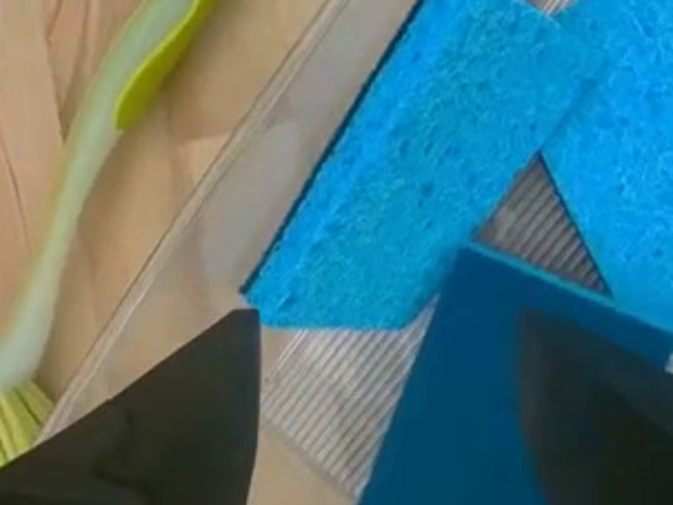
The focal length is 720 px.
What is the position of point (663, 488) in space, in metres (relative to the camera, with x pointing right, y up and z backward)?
(0.031, -0.022, -0.069)

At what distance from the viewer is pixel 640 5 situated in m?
0.201

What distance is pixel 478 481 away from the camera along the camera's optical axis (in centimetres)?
22.3

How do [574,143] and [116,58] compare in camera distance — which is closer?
[574,143]

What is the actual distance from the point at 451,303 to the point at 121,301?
0.408 feet

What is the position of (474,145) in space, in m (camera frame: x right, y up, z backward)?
(0.037, 0.029, -0.194)

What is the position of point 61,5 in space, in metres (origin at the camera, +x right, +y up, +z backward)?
(-0.108, 0.097, -0.275)

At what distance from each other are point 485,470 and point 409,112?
0.114 metres

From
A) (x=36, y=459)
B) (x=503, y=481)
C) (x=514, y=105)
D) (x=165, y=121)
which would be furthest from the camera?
(x=165, y=121)

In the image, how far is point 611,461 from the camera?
0.079 metres

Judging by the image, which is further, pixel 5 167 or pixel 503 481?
pixel 5 167

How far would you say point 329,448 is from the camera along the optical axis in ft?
0.852

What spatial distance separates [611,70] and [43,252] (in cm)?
20.6

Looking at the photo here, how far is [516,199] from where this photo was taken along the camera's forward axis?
0.231 meters

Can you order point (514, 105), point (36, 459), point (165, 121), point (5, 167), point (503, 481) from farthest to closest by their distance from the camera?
point (5, 167) > point (165, 121) > point (503, 481) > point (514, 105) > point (36, 459)

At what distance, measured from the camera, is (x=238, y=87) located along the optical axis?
0.258m

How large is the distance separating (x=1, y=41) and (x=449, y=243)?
0.200 m

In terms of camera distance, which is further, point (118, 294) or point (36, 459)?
point (118, 294)

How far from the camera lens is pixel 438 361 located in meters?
0.221

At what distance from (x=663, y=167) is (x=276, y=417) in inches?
6.05

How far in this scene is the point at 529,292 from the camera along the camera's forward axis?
20.7cm

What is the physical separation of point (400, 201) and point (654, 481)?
128mm

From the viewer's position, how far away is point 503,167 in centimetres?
20.7
